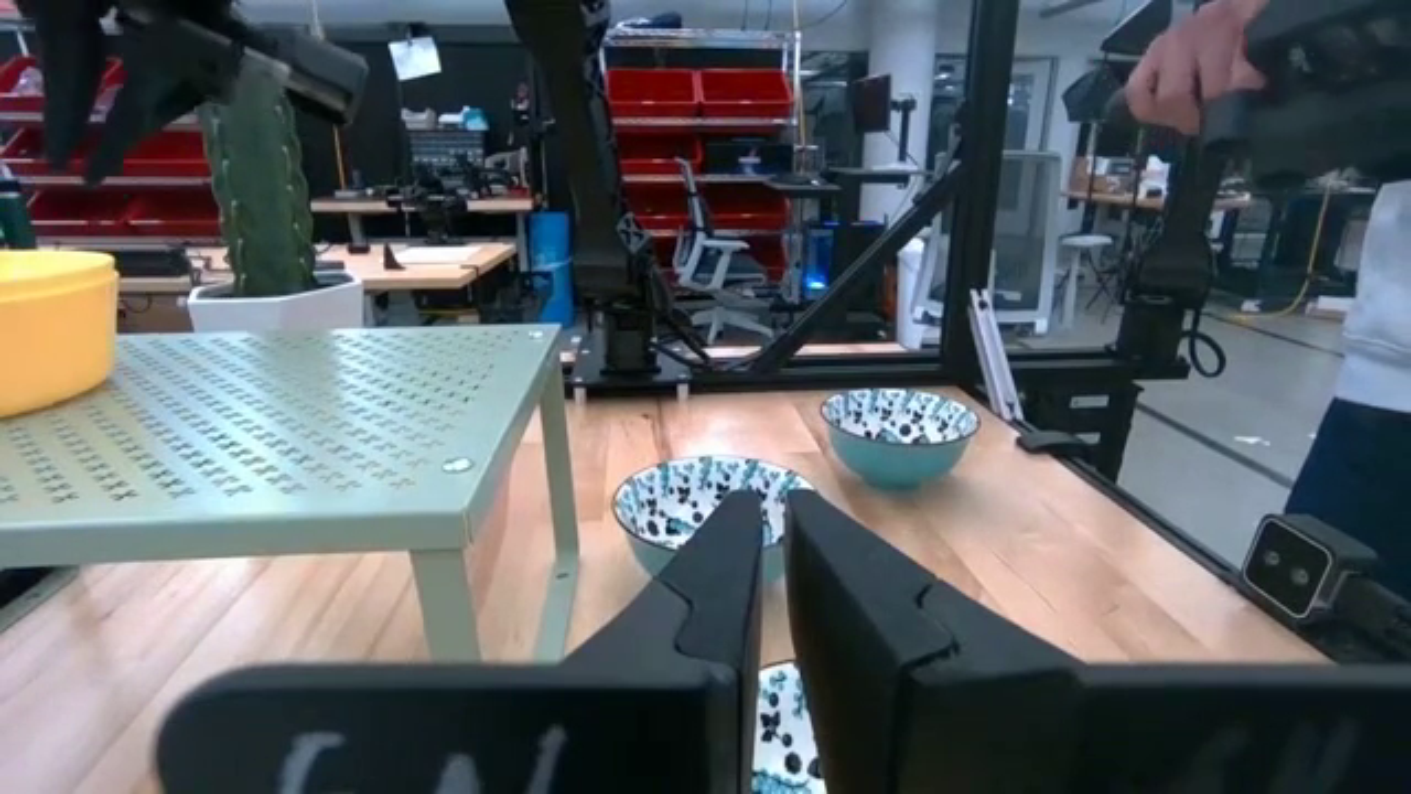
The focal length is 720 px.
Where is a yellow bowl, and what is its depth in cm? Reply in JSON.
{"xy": [56, 283], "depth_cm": 27.5}
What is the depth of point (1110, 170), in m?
3.94
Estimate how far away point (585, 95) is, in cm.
61.1
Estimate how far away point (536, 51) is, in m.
0.59
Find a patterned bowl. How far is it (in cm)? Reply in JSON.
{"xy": [909, 451], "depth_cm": 49.3}
